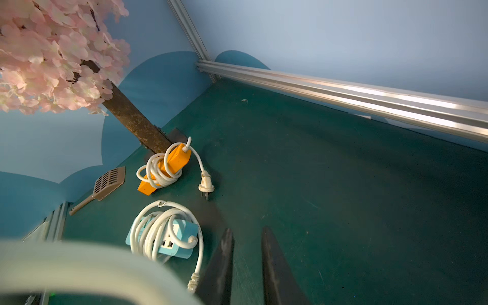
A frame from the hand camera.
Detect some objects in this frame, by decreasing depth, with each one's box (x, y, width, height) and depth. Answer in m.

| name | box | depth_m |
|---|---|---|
| brown litter scoop | [69, 167, 56, 48] | 0.569 |
| orange power strip | [137, 144, 54, 51] | 0.414 |
| light blue power strip | [125, 217, 73, 42] | 0.286 |

